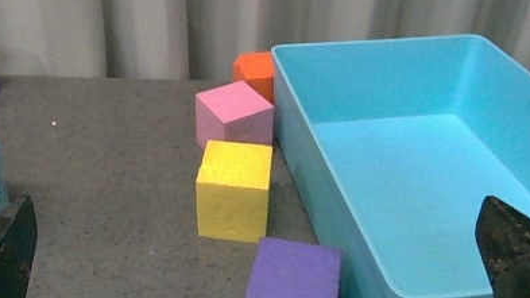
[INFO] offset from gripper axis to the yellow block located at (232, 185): 16 mm right, then 209 mm down
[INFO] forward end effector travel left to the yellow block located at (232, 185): 256 mm
